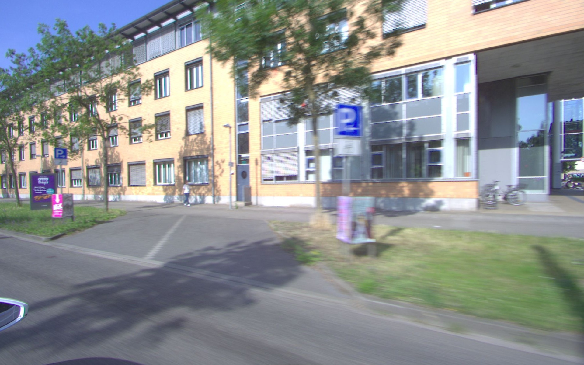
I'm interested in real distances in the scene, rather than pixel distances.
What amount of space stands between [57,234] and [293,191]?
35.6 feet

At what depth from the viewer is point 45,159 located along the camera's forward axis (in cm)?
3595

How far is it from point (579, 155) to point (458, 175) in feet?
119

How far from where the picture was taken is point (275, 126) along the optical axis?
18076mm

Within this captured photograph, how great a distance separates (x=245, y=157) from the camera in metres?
19.8

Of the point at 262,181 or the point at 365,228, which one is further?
the point at 262,181

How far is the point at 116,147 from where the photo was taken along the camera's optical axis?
89.8 ft

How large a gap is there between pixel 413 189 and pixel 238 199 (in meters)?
11.0

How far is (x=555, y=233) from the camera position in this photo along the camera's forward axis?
819 centimetres

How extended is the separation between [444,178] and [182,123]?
18.1 m

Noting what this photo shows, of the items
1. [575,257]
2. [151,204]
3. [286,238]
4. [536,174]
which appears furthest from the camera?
[151,204]

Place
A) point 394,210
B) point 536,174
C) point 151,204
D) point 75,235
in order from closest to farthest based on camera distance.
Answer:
1. point 75,235
2. point 394,210
3. point 536,174
4. point 151,204

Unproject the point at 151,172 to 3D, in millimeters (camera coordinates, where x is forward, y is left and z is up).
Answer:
(24531, 11530, 1238)

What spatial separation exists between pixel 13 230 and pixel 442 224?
1514cm

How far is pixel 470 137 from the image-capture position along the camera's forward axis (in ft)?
41.1

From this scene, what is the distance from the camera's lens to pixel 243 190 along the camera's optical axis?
1836 cm

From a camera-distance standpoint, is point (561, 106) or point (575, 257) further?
point (561, 106)

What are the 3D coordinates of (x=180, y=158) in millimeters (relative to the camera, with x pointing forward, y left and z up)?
(22623, 8504, 2182)

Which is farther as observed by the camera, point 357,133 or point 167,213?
point 167,213

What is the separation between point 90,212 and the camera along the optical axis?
639 inches

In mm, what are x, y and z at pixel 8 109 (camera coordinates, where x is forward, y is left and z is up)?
(20321, 19350, 5158)

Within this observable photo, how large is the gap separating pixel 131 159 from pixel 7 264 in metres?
21.8

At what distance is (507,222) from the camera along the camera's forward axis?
33.0ft
